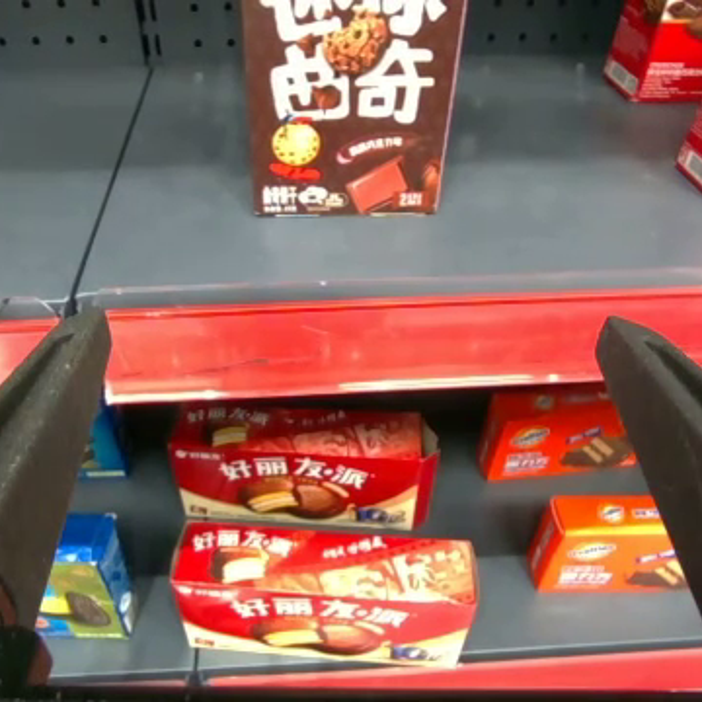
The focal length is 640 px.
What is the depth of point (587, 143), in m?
0.38
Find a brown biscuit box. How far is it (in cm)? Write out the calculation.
Position in the image: (351, 59)
Endpoints: (248, 107), (451, 107)
Apparent size = 451 − 248 = 203 px
Actual size ≈ 9.0 cm
Depth = focal length × actual size / apparent size = 640 × 9.0 / 203 = 28.4 cm
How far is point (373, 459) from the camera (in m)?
0.60
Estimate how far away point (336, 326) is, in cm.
27.6
